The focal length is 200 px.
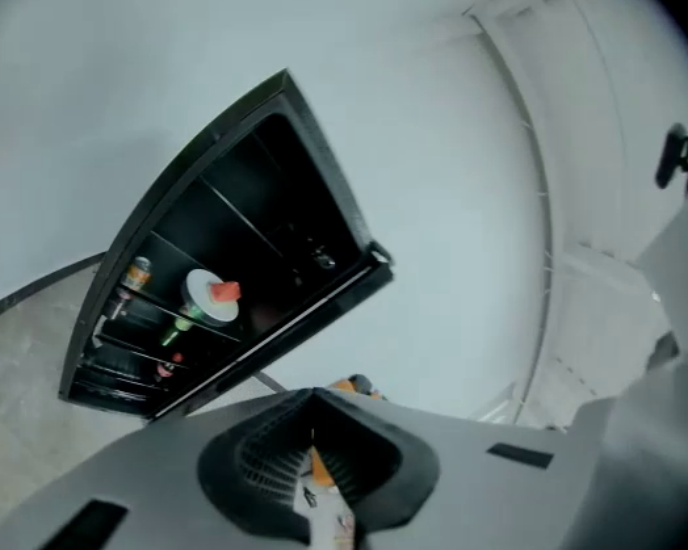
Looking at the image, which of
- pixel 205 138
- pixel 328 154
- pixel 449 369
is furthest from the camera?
pixel 449 369

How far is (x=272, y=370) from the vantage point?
49.60 inches

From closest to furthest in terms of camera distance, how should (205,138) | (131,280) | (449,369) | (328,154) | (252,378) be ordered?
(205,138), (328,154), (131,280), (252,378), (449,369)

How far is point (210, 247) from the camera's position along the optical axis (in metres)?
0.477

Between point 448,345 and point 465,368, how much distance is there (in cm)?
48.9

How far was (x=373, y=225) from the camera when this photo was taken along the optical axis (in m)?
0.998

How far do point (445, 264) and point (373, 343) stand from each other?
68.4 centimetres

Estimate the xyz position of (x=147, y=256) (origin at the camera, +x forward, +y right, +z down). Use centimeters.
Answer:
(36.4, -49.8, -6.0)

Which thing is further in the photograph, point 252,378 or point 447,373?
point 447,373

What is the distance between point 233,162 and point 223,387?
604 mm

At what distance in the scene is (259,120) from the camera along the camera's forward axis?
179mm

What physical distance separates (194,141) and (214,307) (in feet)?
1.148

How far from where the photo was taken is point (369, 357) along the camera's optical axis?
134.6 cm

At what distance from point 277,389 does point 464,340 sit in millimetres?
1537

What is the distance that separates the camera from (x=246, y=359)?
1.412 feet

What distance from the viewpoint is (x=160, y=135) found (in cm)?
42.8

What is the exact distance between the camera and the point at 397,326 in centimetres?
128.1

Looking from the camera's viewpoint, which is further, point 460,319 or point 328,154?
point 460,319

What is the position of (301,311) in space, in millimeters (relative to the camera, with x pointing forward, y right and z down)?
(423, -93, 81)

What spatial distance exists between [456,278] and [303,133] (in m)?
1.291

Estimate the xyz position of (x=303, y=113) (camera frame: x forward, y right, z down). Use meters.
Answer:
(0.199, -0.040, -0.192)

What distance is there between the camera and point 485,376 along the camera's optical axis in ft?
5.958
